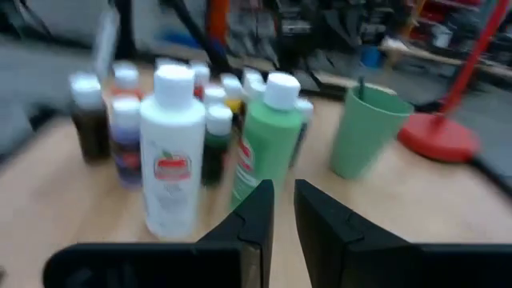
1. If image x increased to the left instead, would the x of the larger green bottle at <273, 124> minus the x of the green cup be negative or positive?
positive
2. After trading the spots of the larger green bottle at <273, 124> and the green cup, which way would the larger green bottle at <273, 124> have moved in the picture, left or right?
right
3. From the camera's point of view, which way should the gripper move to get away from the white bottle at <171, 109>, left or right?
right
